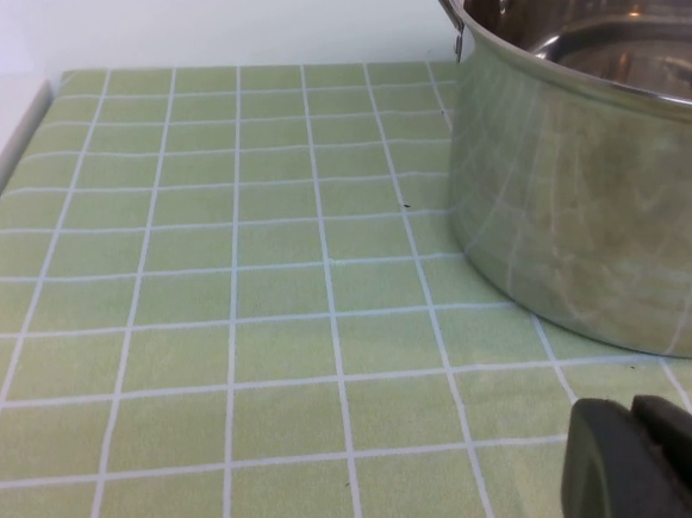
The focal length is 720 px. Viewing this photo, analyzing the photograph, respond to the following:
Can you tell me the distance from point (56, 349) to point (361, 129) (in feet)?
0.860

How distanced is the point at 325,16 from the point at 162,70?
13.6cm

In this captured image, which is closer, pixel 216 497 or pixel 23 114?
pixel 216 497

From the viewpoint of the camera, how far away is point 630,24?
444mm

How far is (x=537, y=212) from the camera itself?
324mm

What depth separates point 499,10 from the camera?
40.1 centimetres

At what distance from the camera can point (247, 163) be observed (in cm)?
47.1

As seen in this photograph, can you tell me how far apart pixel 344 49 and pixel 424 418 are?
1.171ft

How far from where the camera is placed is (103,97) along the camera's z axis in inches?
21.31

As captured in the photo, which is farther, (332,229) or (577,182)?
(332,229)

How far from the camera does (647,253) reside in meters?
0.302

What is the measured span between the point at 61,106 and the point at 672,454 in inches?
20.44

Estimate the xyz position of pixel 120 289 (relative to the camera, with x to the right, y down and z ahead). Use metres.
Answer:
(-0.117, 0.016, 0.373)

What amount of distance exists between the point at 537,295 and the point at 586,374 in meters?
0.043

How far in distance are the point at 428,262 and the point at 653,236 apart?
12.8cm

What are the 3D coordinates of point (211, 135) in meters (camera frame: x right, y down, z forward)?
(-0.093, -0.086, 0.499)

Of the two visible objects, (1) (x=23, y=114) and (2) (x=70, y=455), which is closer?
(2) (x=70, y=455)

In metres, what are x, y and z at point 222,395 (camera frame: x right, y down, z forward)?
(-0.055, 0.061, 0.319)

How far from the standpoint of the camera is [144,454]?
294 mm

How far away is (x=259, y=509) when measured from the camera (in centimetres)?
27.6

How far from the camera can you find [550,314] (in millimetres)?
351
